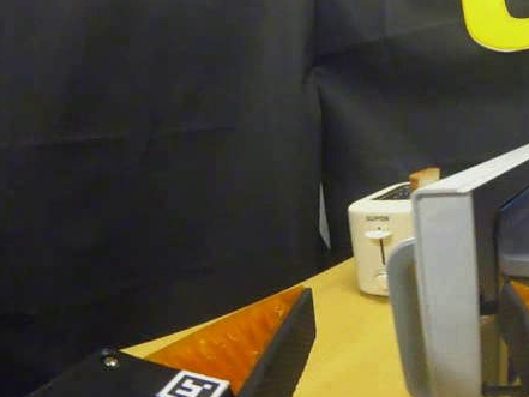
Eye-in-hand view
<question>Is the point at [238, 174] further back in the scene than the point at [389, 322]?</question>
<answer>Yes</answer>
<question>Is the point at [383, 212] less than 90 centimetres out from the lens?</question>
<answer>Yes</answer>
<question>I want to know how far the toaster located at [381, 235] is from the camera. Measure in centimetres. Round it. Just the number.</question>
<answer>49</answer>
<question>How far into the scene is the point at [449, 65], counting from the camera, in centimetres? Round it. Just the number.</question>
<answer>76</answer>
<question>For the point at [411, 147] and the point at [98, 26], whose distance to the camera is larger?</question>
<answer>point at [411, 147]</answer>
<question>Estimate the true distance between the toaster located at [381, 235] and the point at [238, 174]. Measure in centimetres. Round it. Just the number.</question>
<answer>52</answer>
